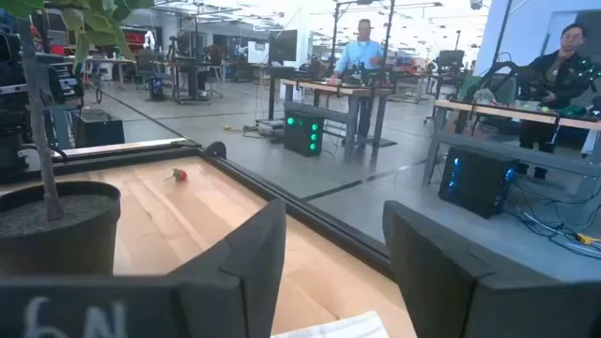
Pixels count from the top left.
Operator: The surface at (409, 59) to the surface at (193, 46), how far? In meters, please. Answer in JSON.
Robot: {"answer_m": 3.24}
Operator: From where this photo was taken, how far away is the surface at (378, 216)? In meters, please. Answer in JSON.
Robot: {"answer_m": 2.04}
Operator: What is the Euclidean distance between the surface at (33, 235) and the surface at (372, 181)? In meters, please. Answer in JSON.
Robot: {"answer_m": 2.50}
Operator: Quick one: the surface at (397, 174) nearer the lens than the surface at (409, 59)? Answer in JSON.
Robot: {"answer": true}
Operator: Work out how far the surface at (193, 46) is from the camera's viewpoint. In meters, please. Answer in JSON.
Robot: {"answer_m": 4.52}
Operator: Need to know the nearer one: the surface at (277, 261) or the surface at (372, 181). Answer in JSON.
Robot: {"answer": "surface at (277, 261)"}
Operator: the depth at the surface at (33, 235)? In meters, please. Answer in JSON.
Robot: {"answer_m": 0.27}
